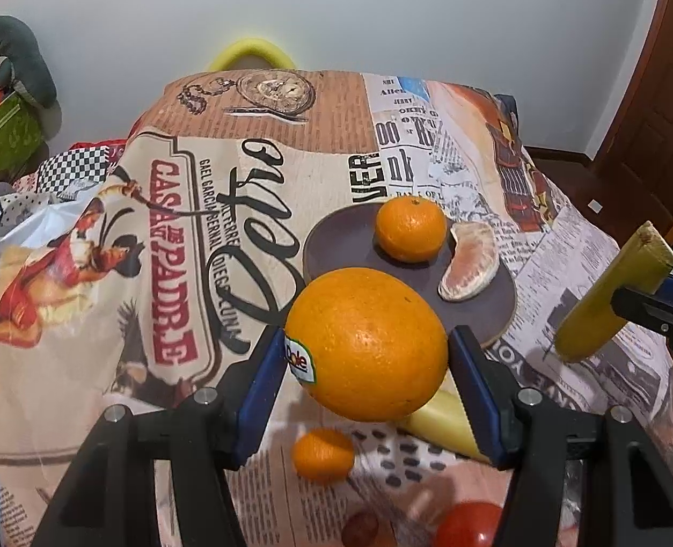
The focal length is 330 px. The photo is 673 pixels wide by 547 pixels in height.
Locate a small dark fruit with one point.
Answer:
(361, 532)

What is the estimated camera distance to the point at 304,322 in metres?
0.107

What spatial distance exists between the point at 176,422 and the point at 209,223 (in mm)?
276

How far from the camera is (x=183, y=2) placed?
0.765m

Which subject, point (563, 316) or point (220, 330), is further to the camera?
point (563, 316)

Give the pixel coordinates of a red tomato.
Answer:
(468,534)

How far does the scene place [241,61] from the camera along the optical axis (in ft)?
3.248

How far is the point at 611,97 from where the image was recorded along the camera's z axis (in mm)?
1295

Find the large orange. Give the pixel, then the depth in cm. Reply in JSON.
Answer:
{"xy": [366, 344], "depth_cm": 9.8}

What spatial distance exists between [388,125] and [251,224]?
10.52 inches

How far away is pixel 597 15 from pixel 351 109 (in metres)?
1.718

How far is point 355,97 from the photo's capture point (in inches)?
19.09

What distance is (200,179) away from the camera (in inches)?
13.79

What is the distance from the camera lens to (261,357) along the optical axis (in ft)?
0.322

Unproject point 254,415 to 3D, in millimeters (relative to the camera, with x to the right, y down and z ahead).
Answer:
(-22, 38, 81)

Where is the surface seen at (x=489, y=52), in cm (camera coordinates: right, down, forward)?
(65.9, -97.0, 110.2)

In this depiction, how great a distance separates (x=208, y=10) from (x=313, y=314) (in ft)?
4.096

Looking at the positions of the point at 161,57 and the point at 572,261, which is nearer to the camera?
the point at 572,261

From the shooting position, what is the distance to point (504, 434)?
0.065 m

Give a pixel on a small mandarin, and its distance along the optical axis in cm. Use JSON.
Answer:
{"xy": [323, 454], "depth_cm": 16.8}

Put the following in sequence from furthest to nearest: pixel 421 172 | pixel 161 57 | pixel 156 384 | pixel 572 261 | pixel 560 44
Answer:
pixel 560 44 → pixel 161 57 → pixel 421 172 → pixel 572 261 → pixel 156 384

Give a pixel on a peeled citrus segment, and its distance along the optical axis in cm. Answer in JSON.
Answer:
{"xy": [468, 269], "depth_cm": 27.8}
